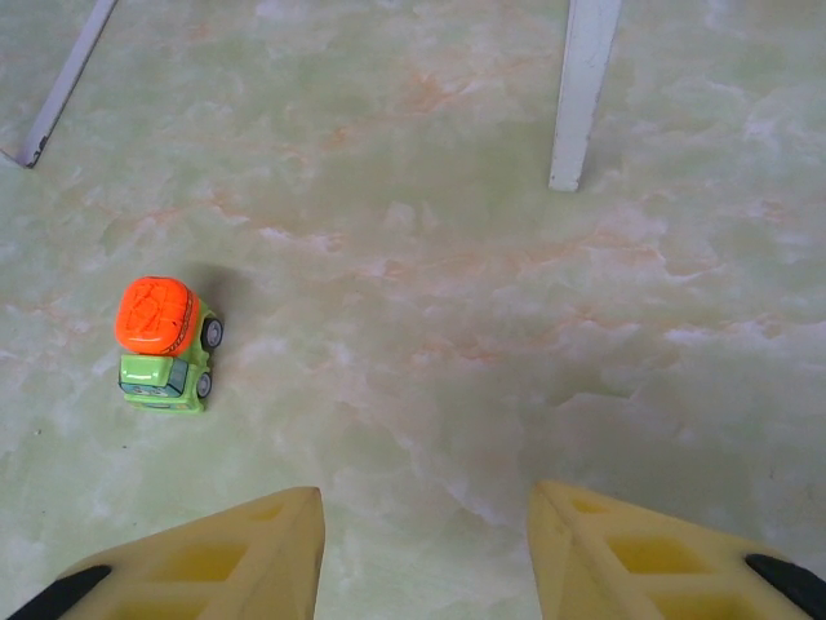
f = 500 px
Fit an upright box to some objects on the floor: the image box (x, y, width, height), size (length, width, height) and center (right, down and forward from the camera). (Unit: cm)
green orange toy truck: [115, 276, 108, 137], [4.5, 2.5, 3.6], [-9.5, 1.6, 19.8] cm

